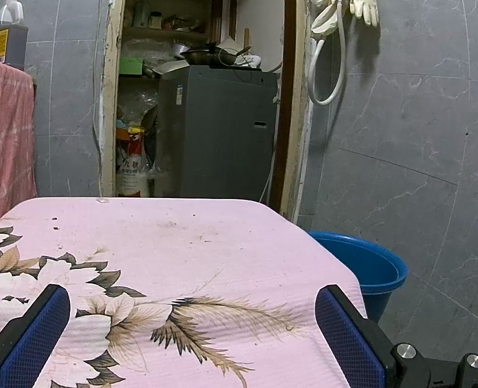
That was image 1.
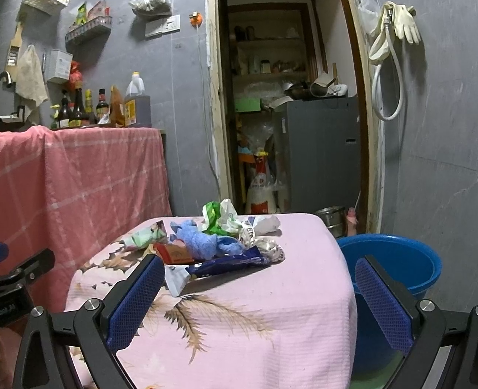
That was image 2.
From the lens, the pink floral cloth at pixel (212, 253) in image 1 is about 33cm away.
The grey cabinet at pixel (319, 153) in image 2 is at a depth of 128cm.
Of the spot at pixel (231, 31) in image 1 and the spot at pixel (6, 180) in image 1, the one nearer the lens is the spot at pixel (6, 180) in image 1.
